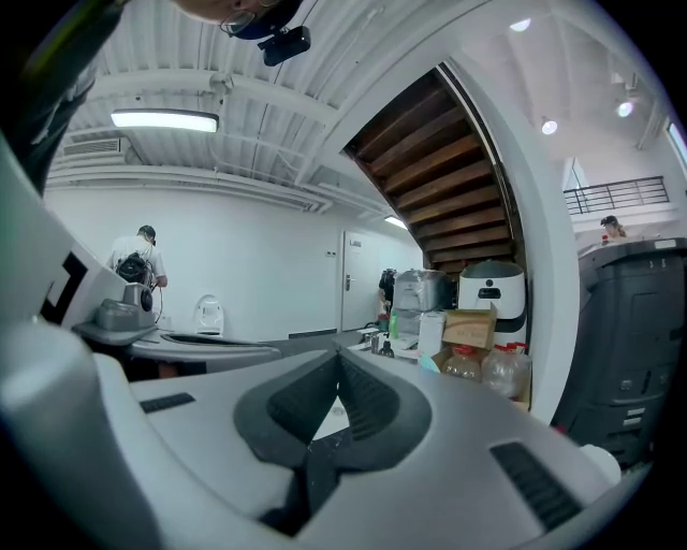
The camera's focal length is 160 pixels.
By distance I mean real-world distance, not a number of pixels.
What's the spatial distance between the spot at (370, 318) and the spot at (452, 323)?

2.49 m

Estimate depth: the spot at (250, 189).

1.97 m

From the spot at (252, 317), how far is the spot at (200, 245)?

1.30 m

What distance separates the spot at (221, 329) from the spot at (250, 189)?

1.96 m

